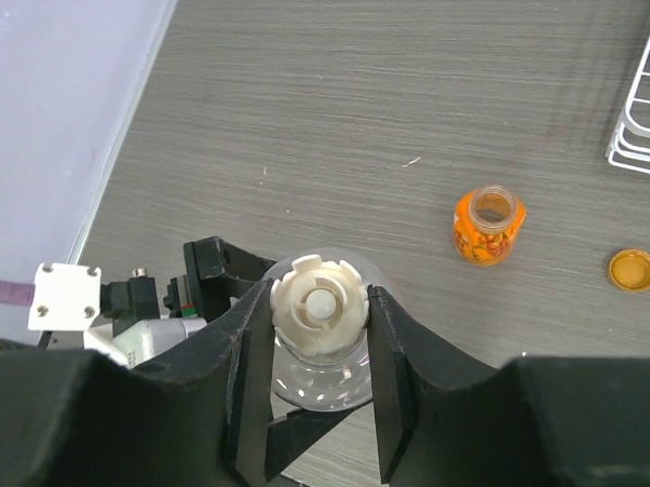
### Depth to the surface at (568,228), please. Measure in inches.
16.8 in

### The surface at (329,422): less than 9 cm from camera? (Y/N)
N

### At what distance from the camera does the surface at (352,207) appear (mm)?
500 mm

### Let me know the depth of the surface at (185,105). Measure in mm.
615 mm

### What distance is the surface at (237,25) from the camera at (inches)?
24.6 in

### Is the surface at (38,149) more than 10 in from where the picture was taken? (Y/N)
Y

